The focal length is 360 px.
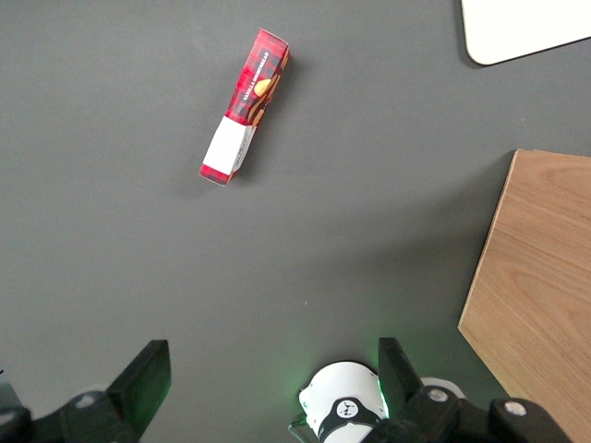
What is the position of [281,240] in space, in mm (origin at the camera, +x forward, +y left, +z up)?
(650, 31, -25)

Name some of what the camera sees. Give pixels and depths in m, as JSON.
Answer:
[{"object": "cookie box", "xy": [245, 106], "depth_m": 0.482}, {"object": "tray", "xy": [521, 29], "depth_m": 0.541}]

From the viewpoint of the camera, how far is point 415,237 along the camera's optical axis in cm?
65.0

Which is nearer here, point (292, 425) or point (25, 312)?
point (25, 312)

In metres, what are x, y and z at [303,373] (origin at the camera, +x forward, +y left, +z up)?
(0.739, -0.011, -0.304)

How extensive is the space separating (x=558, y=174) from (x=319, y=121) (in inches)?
13.92

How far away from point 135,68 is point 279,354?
57.7 centimetres

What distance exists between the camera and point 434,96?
1.890 ft

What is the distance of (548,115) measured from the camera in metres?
0.586

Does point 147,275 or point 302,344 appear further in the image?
point 302,344

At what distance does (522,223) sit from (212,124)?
0.515m

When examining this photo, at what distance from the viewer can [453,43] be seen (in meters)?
0.552

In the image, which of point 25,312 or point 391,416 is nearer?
point 391,416

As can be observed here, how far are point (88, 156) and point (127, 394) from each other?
596 mm

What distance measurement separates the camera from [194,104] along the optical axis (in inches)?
22.68

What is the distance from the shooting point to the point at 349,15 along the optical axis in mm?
540

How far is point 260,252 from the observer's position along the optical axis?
0.656 m

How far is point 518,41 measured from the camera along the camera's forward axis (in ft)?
1.793
